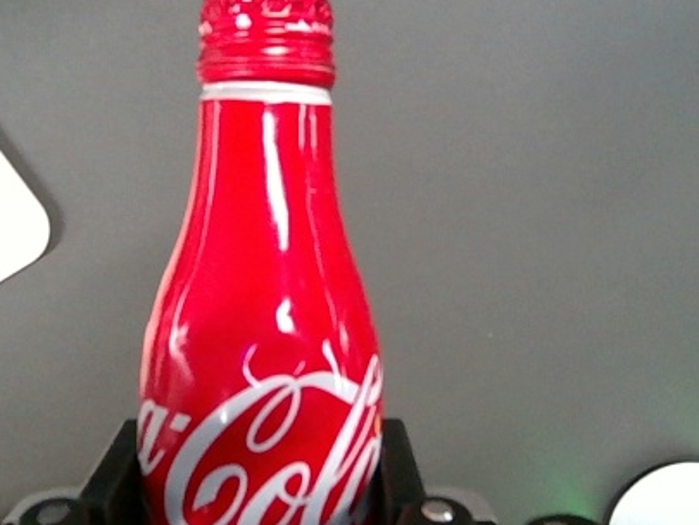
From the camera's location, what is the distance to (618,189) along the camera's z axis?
60.7 cm

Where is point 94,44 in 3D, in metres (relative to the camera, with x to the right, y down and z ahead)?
(-0.196, -0.167, 0.487)

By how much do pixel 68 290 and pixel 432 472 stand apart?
38.7 cm

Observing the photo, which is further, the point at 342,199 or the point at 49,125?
the point at 342,199

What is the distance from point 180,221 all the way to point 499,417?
360mm

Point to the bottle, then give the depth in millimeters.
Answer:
(261, 327), 108 millimeters

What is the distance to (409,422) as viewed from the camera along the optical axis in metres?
0.650

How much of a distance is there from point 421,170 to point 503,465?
1.040 feet

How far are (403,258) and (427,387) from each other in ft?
0.437

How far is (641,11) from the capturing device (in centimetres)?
55.6

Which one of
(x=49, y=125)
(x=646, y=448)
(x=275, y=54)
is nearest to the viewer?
(x=275, y=54)

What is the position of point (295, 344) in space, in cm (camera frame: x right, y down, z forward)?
(-0.9, 1.3, 10.9)

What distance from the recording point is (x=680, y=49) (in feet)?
1.882

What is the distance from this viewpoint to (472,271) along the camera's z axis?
0.608m

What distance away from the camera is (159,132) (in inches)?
20.37

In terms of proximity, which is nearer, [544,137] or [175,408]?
[175,408]

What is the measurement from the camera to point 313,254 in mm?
113

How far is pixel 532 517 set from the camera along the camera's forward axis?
2.344ft
